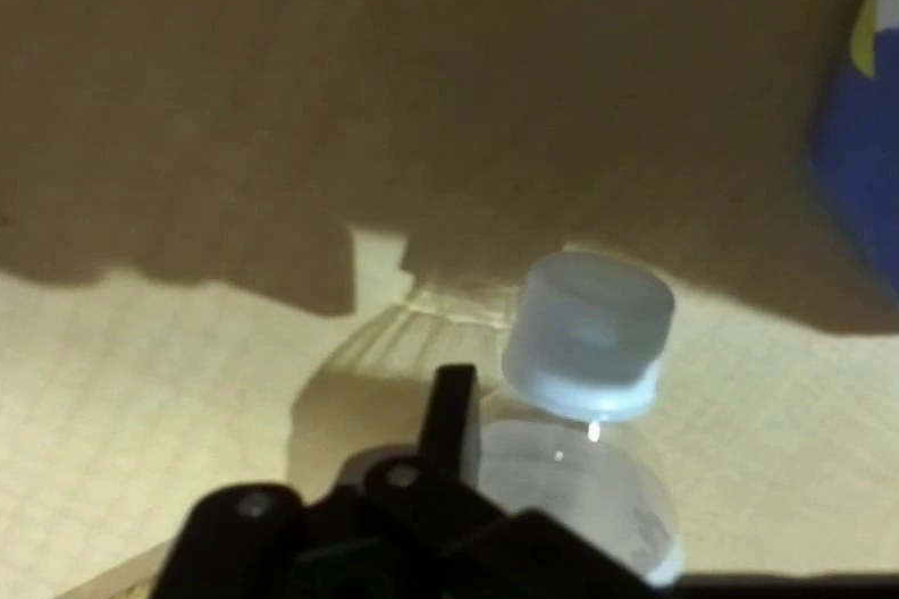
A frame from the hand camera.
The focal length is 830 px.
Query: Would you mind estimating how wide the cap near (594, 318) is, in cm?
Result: about 3.1 cm
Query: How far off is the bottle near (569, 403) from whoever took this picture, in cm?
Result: about 17.1 cm
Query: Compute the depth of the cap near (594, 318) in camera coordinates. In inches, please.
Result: about 6.6 in
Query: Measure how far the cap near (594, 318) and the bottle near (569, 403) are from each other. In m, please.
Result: about 0.019 m
